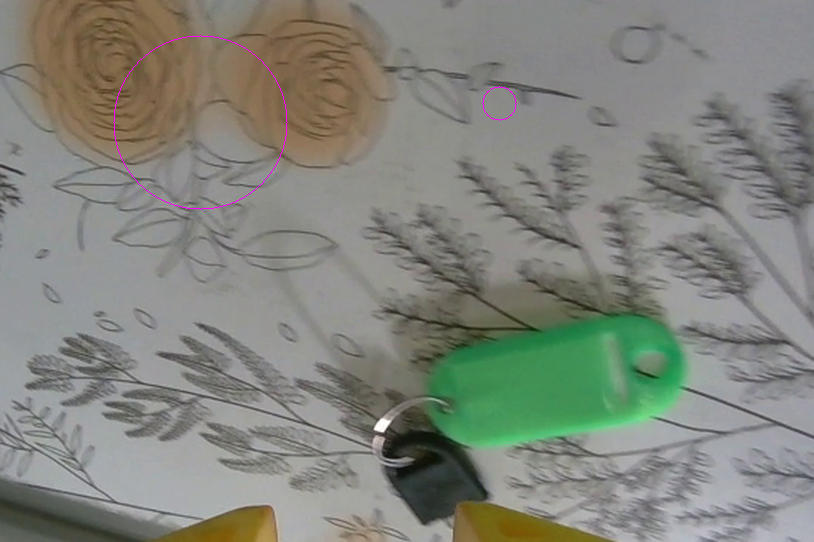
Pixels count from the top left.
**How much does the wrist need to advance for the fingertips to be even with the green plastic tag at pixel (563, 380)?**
24 mm

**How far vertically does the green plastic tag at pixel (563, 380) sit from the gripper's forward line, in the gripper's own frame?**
14 mm up

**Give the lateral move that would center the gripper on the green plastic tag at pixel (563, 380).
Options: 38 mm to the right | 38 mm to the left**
38 mm to the right

